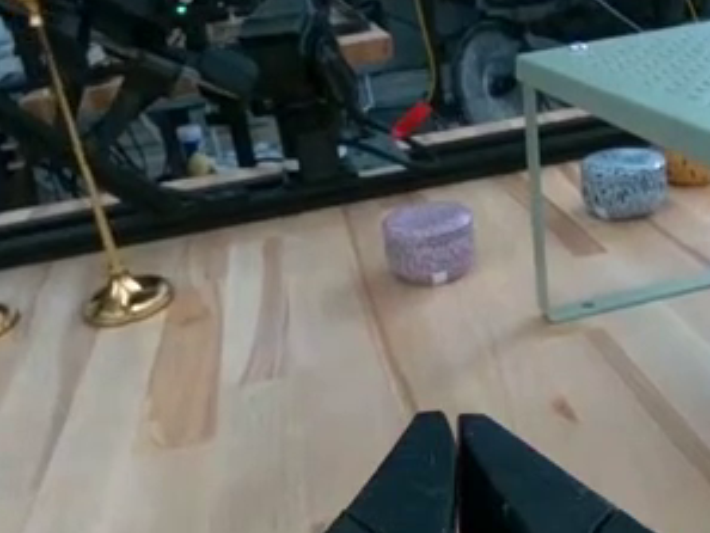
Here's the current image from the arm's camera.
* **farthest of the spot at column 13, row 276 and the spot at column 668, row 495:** spot at column 13, row 276
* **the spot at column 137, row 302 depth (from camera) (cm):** 55.4
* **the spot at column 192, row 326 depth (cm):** 51.7
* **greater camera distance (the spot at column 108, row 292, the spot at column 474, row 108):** spot at column 474, row 108
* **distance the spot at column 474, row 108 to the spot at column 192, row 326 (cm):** 303.4
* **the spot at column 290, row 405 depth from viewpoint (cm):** 41.1
